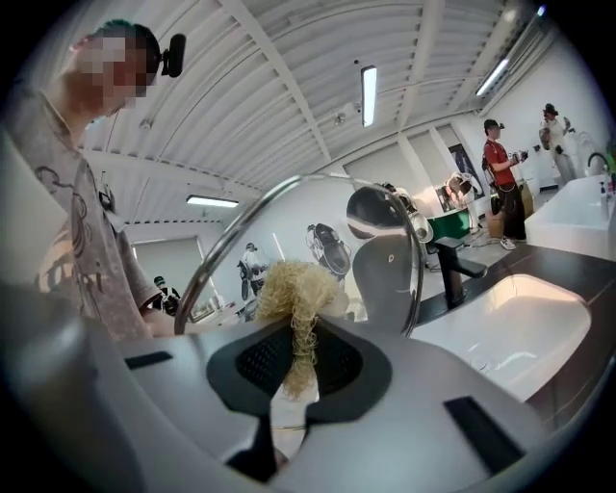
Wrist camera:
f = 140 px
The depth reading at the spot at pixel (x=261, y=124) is 1.70 metres.
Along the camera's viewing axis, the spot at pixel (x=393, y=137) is 2.79 metres out.
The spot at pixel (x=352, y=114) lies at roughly 2.05 metres from the camera.
